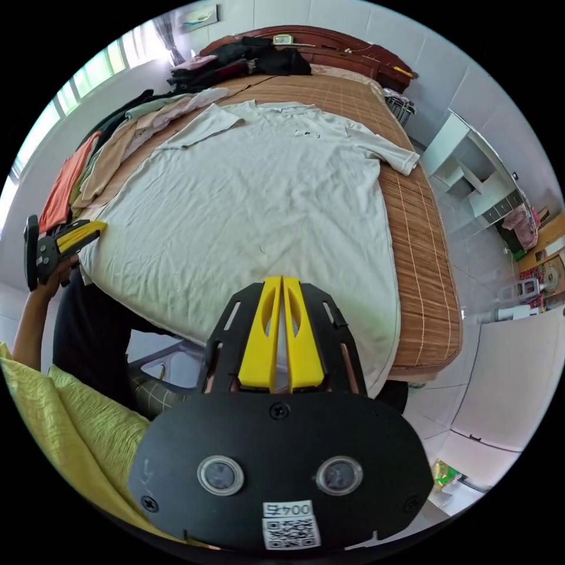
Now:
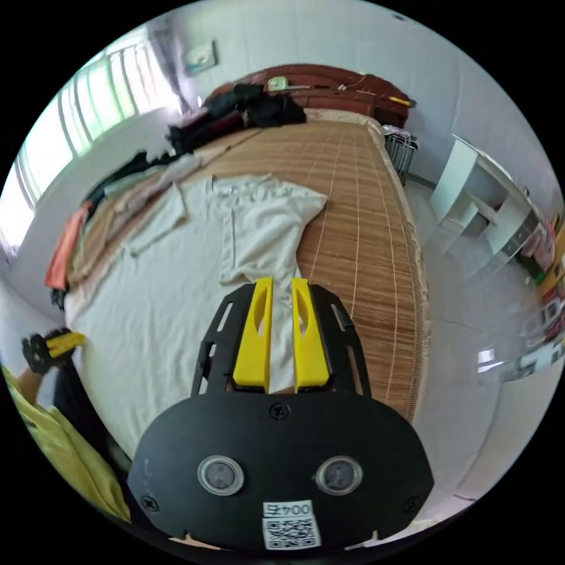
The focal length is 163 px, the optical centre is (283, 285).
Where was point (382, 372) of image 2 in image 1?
[423, 213]
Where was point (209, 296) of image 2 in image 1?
[302, 161]
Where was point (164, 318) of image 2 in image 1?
[259, 174]
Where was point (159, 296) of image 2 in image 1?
[243, 163]
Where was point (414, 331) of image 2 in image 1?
[431, 200]
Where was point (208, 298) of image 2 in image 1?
[302, 161]
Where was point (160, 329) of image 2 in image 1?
[257, 181]
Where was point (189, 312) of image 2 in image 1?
[287, 169]
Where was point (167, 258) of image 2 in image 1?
[238, 144]
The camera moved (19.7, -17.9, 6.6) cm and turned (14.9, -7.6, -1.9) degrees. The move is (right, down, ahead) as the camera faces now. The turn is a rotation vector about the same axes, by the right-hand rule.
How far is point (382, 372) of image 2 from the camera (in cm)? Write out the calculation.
Same point in image 1: (423, 213)
Lens distortion: too large to triangulate
Depth ≈ 15.9 cm
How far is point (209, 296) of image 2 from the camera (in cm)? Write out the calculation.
Same point in image 1: (302, 161)
Lens distortion: too large to triangulate
Depth ≈ 23.9 cm
